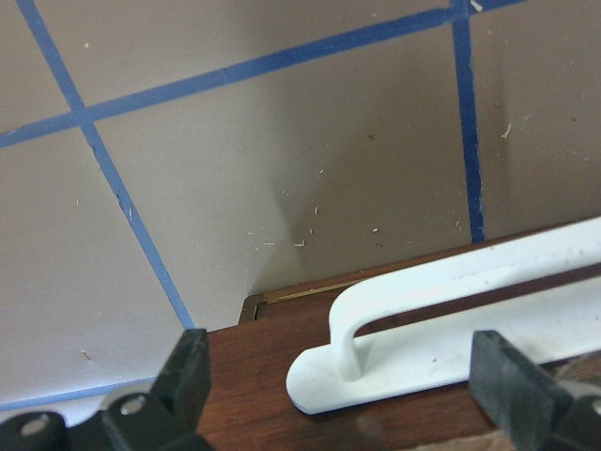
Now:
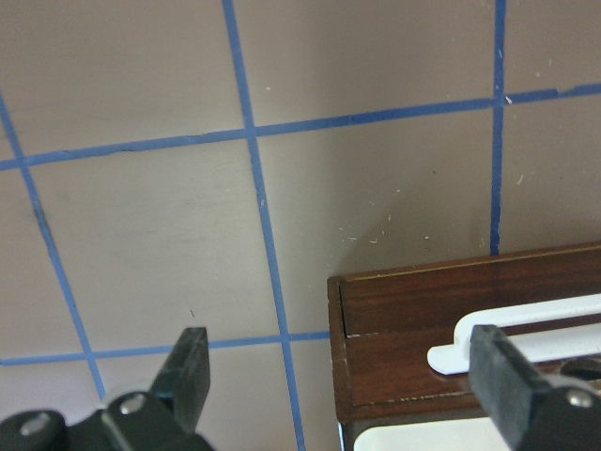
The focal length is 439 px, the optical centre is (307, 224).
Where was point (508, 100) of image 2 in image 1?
[476, 5]
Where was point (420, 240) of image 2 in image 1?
[367, 234]
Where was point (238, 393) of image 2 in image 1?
hidden
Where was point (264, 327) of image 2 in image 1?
hidden
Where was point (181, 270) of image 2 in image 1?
[56, 308]
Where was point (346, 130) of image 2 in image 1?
[222, 91]
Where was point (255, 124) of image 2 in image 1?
[86, 103]
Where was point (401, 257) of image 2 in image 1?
[345, 260]
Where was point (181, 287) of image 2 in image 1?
[64, 328]
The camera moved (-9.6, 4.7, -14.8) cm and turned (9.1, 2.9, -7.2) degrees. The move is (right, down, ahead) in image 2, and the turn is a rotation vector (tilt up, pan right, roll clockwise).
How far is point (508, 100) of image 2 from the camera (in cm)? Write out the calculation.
Match in image 1: (476, 5)
Lens distortion: small
Corrected for the turn = (476, 5) rotated by (-9.1, -2.9, 7.2) degrees = (462, 109)
Parallax in x = 462 - 508 = -46 px
Pixels from centre = 462 - 307 = 155 px
Depth = (focal length × move right - pixels from centre × move ahead) / parallax = (439 × (-9.6) - 155 × (-14.8)) / (-46) = (-4214.4 - (-2294)) / (-46) = -1920.4 / (-46) = 41.7 cm
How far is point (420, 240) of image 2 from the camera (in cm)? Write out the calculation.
Match in image 1: (367, 234)
Lens distortion: small
Corrected for the turn = (367, 234) rotated by (-9.1, -2.9, 7.2) degrees = (339, 310)
Parallax in x = 339 - 420 = -81 px
Pixels from centre = 339 - 307 = 32 px
Depth = (focal length × move right - pixels from centre × move ahead) / parallax = (439 × (-9.6) - 32 × (-14.8)) / (-81) = (-4214.4 - (-473.6)) / (-81) = -3740.8 / (-81) = 46.2 cm
